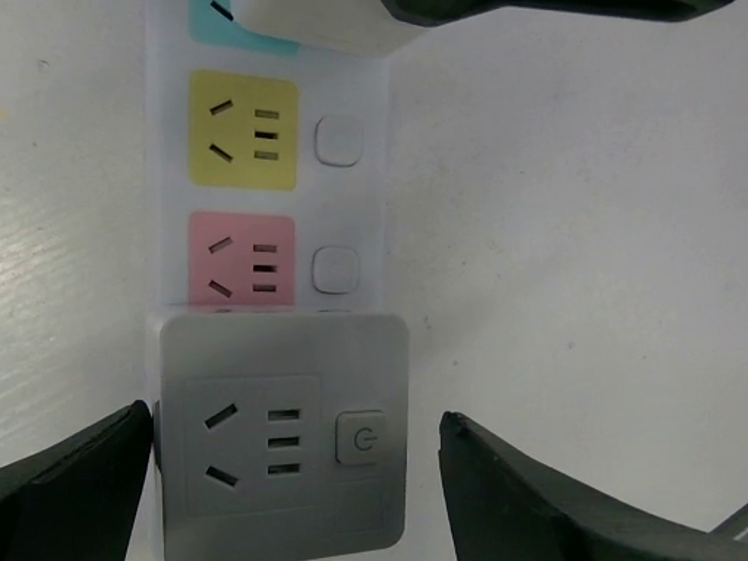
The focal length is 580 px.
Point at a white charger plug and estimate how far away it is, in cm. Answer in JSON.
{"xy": [281, 405], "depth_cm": 12.9}
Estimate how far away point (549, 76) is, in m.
0.242
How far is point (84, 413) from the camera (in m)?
0.200
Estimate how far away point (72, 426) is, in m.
0.199
